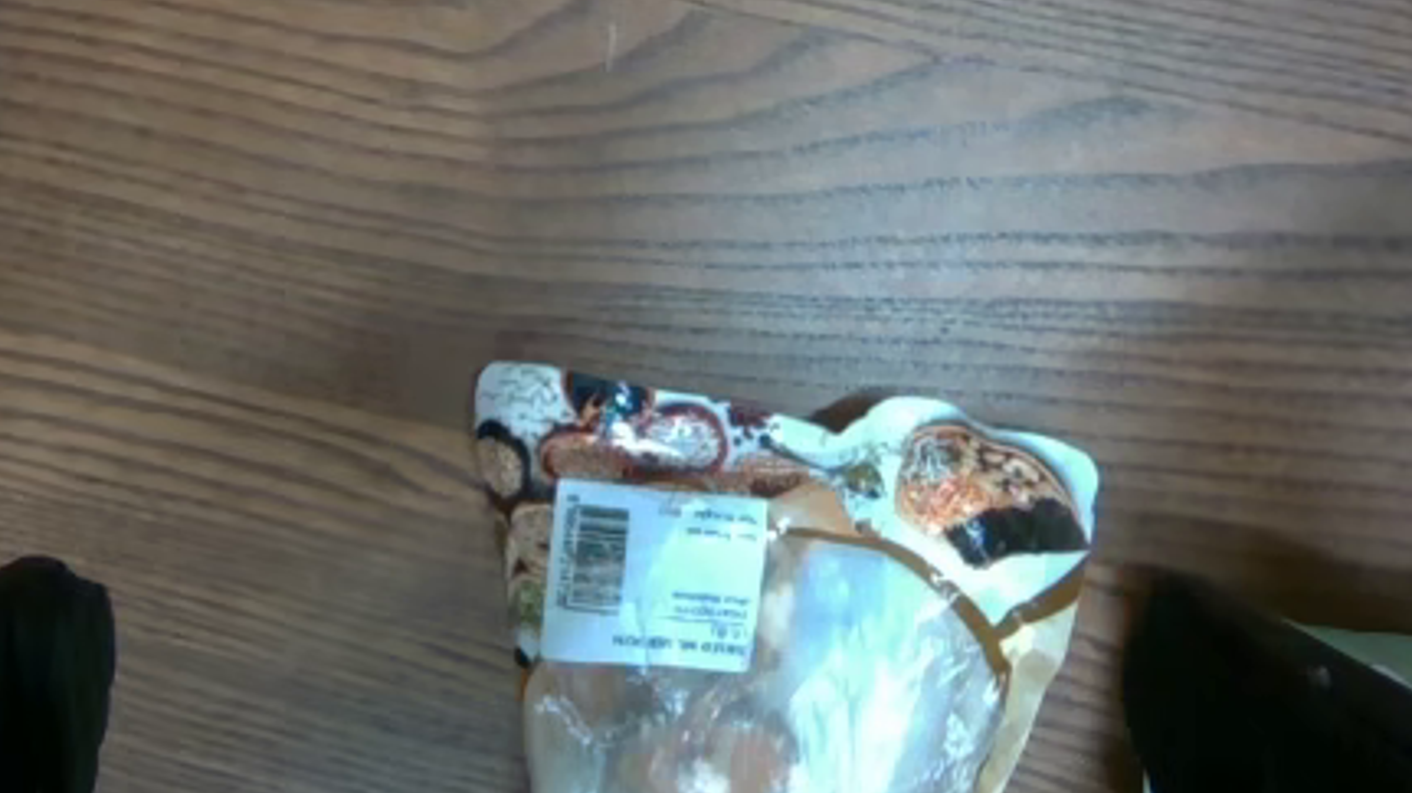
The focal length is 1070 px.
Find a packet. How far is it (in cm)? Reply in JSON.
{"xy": [791, 584], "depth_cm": 24.7}
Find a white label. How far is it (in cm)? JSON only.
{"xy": [653, 552], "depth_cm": 24.0}
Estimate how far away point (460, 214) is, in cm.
28.0
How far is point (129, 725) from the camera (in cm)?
27.6
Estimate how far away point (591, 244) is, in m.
0.278
